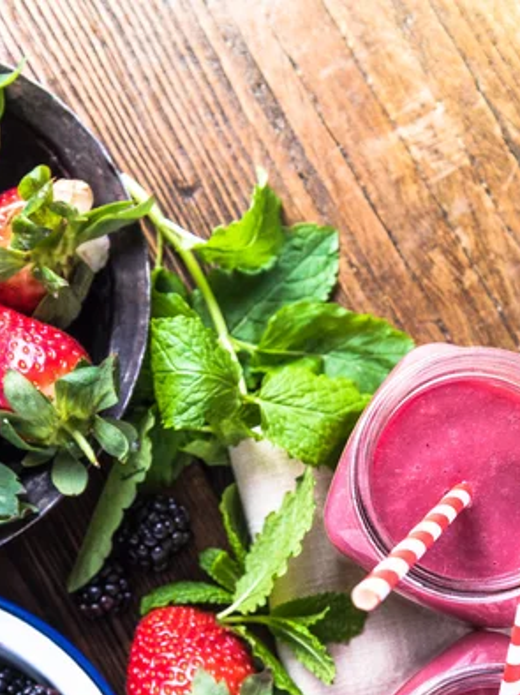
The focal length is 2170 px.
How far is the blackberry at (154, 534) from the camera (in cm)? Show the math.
Endpoints: (155, 494), (154, 574)
True size ≈ 2.4 cm
Size in the image = √((155 - 154)² + (574 - 494)²) = 80 px
Distance = focal length × true size / size in the image = 2170 × 2.4 / 80 = 65.1 cm
